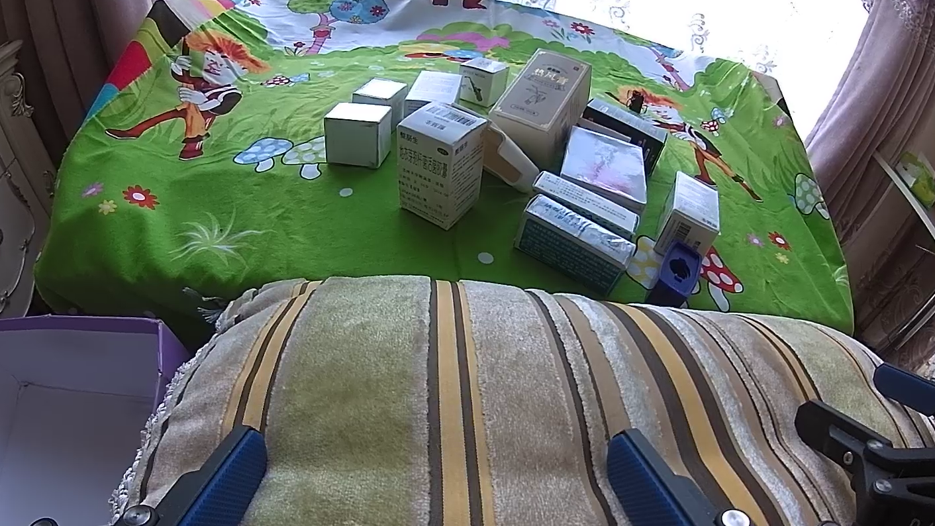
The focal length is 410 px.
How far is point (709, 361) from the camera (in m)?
0.141
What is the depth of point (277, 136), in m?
0.331
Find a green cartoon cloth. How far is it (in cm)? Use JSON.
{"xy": [193, 225], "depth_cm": 25.6}
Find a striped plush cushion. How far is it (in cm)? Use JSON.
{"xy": [477, 450], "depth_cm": 10.7}
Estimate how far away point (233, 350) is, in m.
0.145
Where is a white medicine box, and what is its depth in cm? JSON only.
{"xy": [441, 165], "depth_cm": 22.5}
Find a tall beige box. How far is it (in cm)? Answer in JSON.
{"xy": [543, 99], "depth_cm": 28.2}
